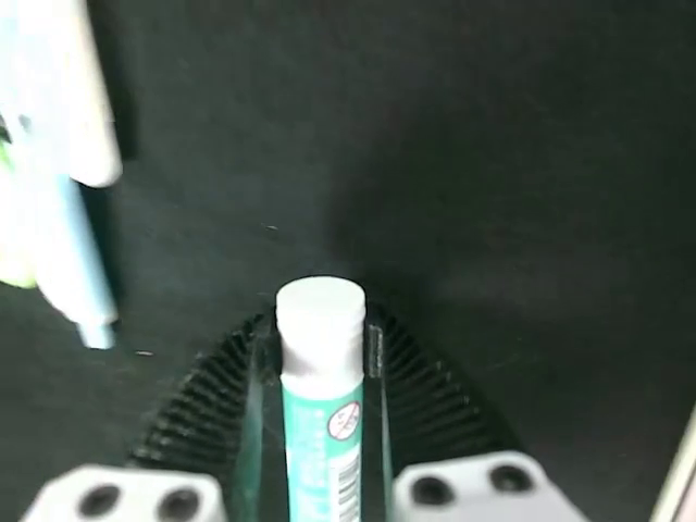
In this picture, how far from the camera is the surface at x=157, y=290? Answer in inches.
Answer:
5.8 in.
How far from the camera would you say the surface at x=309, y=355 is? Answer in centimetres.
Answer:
11.4 cm.
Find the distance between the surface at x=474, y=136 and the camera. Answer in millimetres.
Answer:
122 mm.
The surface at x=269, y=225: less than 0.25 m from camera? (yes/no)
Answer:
Yes.
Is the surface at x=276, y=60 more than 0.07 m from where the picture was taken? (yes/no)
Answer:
Yes.
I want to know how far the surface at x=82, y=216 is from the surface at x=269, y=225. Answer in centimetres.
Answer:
4.8 cm.
